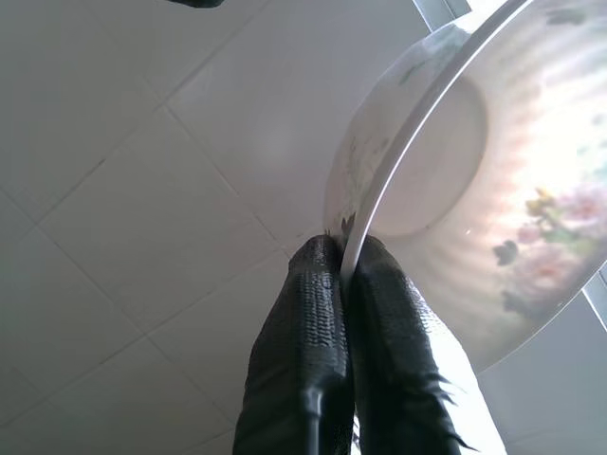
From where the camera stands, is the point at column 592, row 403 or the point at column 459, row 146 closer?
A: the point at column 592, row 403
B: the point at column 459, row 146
B

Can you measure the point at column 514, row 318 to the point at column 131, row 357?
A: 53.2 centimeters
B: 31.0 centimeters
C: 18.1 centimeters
A

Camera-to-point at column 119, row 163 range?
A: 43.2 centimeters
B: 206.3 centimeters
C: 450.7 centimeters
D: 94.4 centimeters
A

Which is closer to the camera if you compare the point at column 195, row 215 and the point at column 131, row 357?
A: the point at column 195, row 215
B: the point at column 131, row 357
A

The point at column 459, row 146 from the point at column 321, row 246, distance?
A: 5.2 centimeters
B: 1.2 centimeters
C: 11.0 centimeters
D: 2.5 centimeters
C

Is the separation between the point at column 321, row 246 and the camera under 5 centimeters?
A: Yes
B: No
B

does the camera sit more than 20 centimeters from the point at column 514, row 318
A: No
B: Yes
A

